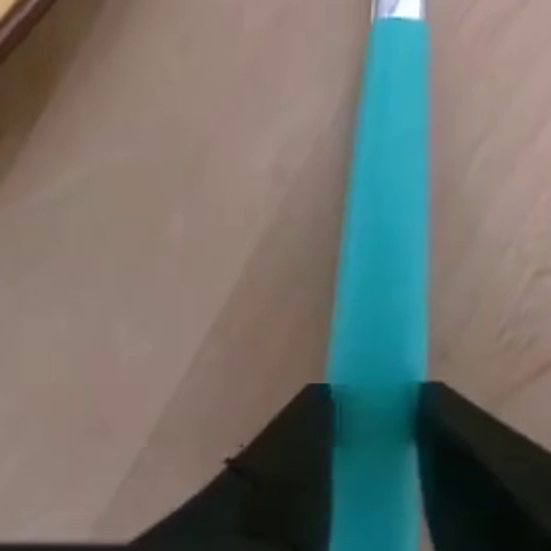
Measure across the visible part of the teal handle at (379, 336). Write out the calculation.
True span: about 1.6 cm
Edges: (332, 335), (426, 338)
Span in the image = sqrt((426 - 332)^2 + (338 - 335)^2) = 94 px
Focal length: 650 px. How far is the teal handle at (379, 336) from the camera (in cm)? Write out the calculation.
Depth = focal length * true span / span in the image = 650 * 1.6 / 94 = 11.1 cm
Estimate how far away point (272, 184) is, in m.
0.119
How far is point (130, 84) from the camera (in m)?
0.117
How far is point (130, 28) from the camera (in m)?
0.117
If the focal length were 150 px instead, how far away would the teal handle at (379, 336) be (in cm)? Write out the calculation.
Depth = focal length * true span / span in the image = 150 * 1.6 / 94 = 2.6 cm
